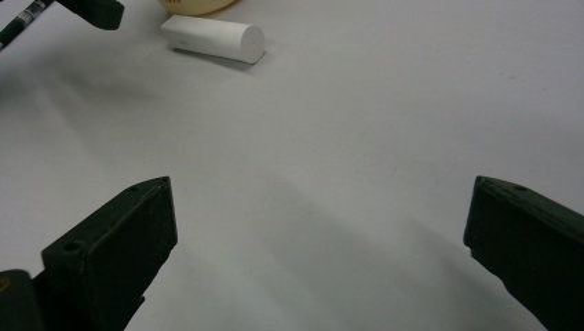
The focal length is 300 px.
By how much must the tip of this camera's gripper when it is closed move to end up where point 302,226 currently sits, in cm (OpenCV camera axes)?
(-0.4, 2.1, 2.0)

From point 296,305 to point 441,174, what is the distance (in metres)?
0.082

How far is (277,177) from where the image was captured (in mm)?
151

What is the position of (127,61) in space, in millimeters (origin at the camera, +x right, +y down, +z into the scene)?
(-141, -89, 255)

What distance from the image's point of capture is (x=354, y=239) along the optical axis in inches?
4.88

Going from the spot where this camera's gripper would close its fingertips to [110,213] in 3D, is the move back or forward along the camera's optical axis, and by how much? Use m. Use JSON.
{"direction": "back", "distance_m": 0.044}

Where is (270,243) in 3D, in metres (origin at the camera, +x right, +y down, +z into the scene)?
(-0.009, 0.034, 0.131)

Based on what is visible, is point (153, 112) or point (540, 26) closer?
point (540, 26)

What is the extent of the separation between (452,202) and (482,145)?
0.033m

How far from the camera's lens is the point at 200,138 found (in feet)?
0.589

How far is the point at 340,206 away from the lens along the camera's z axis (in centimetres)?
13.3

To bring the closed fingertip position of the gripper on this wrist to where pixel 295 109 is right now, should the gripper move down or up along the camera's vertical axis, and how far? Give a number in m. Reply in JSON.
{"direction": "up", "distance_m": 0.039}

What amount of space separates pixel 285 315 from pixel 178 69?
0.193 m

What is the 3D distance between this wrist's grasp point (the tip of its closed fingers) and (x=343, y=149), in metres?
0.044

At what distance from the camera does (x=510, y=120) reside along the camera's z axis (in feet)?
0.451

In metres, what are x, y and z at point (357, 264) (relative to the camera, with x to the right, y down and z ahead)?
(0.026, 0.039, 0.118)

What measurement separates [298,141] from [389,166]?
0.160ft

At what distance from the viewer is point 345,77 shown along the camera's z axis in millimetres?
180

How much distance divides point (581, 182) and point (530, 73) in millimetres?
63

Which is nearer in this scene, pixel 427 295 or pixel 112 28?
pixel 427 295

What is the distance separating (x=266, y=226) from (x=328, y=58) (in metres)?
0.118

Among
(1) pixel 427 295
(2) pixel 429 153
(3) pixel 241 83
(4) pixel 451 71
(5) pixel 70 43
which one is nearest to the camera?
(1) pixel 427 295

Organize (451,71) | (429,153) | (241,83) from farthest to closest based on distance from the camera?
(241,83), (451,71), (429,153)

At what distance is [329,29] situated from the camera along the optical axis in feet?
0.693

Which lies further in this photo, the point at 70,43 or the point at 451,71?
the point at 70,43

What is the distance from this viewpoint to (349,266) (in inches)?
4.65

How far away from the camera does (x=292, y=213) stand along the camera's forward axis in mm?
137
